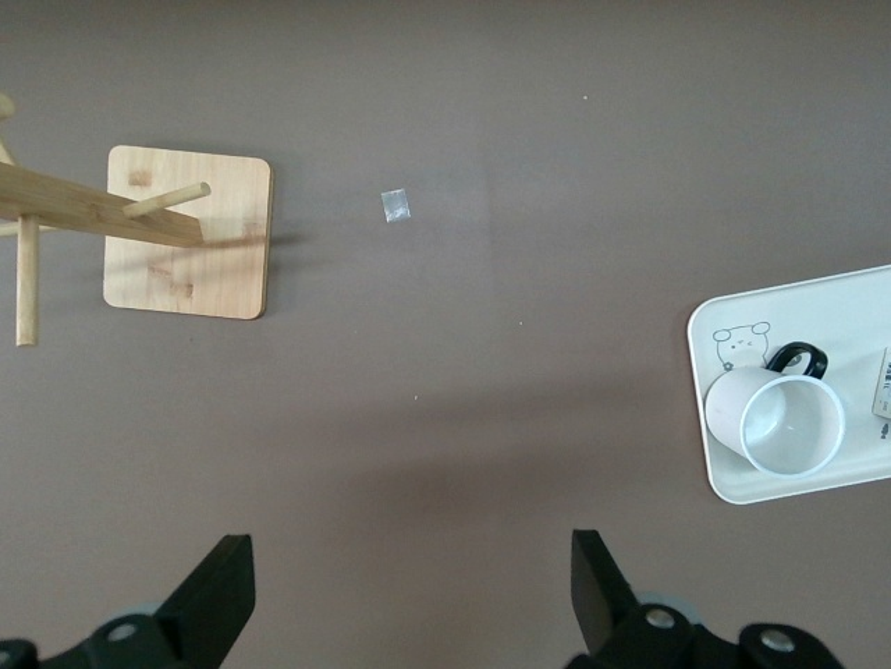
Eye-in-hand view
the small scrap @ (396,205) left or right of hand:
Left
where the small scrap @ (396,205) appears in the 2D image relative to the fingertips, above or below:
Above
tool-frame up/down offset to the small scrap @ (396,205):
16.4 centimeters up
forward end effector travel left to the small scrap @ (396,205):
39.1 centimeters
